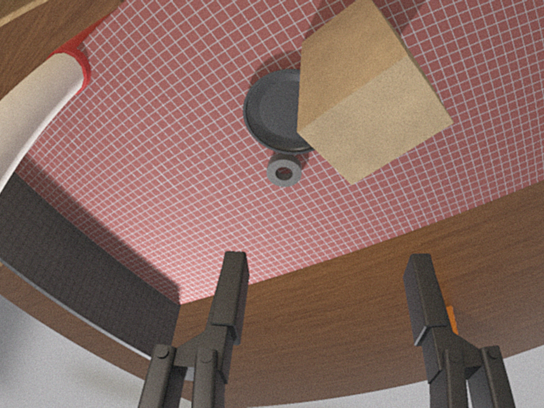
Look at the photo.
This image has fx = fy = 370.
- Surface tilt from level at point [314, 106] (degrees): 90
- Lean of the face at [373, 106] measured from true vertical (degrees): 90
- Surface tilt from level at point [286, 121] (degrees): 0
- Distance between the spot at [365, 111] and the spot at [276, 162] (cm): 34.6
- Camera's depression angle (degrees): 46
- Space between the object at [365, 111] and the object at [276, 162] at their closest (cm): 16.4
